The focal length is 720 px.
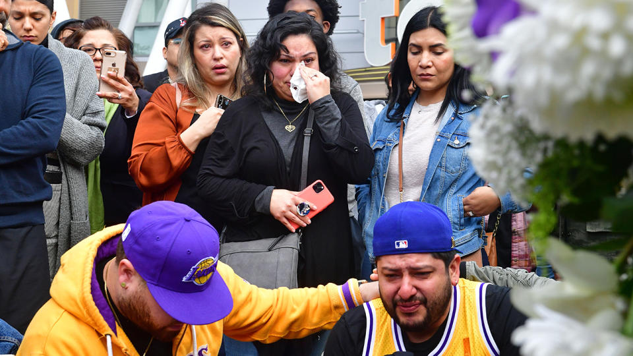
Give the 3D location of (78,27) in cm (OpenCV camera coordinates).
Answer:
(-165, -104, 496)

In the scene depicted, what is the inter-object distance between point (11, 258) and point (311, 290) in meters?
1.34

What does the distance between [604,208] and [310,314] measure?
2.16 m

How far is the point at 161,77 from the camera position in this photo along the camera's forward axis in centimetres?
494

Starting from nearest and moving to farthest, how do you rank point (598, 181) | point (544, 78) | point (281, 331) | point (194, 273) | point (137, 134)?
point (544, 78) → point (598, 181) → point (194, 273) → point (281, 331) → point (137, 134)

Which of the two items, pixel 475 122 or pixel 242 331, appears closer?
pixel 475 122

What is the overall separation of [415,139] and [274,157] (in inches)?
25.2

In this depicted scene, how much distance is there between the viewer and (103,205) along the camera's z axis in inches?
158

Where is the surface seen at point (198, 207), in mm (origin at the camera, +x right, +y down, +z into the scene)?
(-558, 138, 3371)

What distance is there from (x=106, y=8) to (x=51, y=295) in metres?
9.86

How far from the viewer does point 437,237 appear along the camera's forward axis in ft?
8.96

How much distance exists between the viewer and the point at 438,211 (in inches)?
111

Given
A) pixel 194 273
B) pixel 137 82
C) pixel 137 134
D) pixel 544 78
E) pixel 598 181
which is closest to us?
pixel 544 78

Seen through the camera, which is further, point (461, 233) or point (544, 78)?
point (461, 233)

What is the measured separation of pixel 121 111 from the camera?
3.98 m

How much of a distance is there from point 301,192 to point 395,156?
0.50 meters

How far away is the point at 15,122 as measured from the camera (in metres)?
3.22

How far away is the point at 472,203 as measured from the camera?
9.93 ft

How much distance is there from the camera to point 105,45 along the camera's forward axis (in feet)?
14.9

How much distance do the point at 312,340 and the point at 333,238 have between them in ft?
1.49

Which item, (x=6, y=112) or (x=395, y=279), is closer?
(x=395, y=279)

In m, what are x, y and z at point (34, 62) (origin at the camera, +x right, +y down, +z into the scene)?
(-1.30, -0.53, 3.31)

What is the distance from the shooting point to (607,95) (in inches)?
27.1
